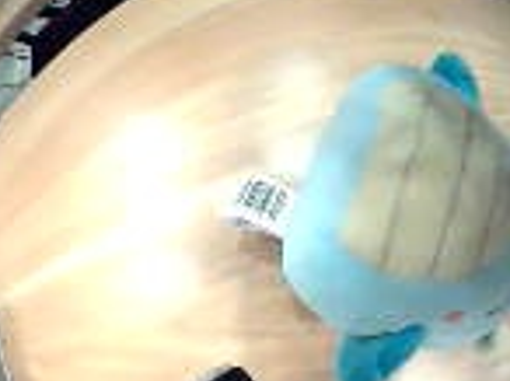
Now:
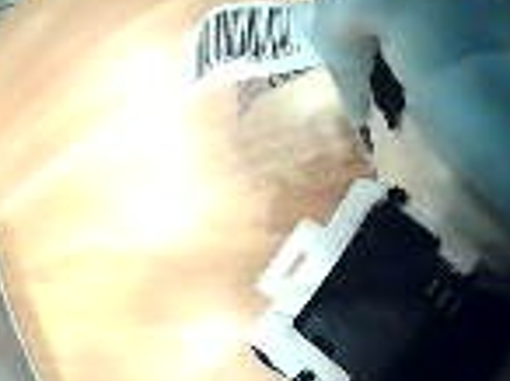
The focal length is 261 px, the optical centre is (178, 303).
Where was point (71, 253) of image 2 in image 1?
[70, 346]
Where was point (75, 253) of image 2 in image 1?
[73, 346]
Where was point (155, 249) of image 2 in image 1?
[144, 350]
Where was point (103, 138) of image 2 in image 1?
[96, 247]
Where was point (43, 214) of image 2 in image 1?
[45, 308]
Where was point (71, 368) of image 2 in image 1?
out of view
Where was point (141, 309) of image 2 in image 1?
out of view
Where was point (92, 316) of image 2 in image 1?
out of view
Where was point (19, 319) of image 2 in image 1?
out of view
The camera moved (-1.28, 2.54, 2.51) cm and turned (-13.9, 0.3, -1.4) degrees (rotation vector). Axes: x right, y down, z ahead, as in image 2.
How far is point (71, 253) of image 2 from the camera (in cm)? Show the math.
In image 1: (70, 346)
Lens distortion: too large to triangulate
Depth ≈ 23.3 cm
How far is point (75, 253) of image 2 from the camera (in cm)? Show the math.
In image 1: (73, 346)
Lens distortion: too large to triangulate
Depth ≈ 23.0 cm
